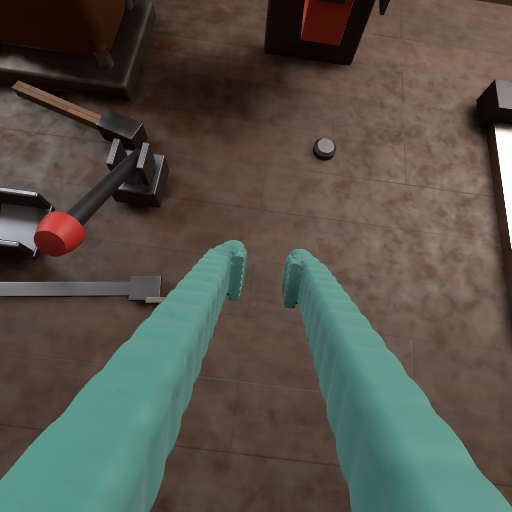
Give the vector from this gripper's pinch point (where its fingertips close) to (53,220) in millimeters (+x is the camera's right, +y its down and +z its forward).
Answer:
(-265, -60, 130)

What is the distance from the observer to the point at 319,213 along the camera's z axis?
0.77 m

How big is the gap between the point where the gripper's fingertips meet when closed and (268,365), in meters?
0.40

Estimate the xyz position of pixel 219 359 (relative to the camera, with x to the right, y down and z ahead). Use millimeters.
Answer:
(-70, 198, 648)

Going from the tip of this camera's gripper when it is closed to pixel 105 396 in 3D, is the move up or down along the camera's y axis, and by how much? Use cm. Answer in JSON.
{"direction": "down", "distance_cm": 1.9}

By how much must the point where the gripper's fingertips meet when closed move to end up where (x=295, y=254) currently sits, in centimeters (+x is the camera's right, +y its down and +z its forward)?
(2.6, -1.6, -1.1)

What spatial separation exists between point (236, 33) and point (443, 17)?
0.62 metres

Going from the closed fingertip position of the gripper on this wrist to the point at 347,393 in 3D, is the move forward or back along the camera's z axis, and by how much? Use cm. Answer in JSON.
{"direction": "back", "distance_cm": 19.2}

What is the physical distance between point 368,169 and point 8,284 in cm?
80.9

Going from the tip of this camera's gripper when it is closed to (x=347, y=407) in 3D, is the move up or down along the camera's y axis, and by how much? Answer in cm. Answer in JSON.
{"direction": "down", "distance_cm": 3.3}

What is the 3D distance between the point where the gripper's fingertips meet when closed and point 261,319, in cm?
39.2

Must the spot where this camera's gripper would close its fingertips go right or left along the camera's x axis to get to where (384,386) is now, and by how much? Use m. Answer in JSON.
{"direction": "right", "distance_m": 0.032}

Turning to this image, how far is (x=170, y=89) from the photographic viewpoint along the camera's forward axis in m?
0.85

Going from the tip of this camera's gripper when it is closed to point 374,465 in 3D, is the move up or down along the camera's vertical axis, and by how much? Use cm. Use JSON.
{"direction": "down", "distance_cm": 3.6}

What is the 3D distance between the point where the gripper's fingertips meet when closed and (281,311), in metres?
0.40

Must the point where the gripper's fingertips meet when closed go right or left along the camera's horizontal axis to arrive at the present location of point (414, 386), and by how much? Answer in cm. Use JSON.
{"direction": "right", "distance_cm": 4.2}

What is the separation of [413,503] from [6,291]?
782 mm

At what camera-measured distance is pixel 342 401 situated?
11.8 cm

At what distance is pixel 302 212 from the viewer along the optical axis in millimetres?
763

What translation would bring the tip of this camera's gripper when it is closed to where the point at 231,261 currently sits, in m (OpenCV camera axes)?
(-0.028, -0.010, -0.025)
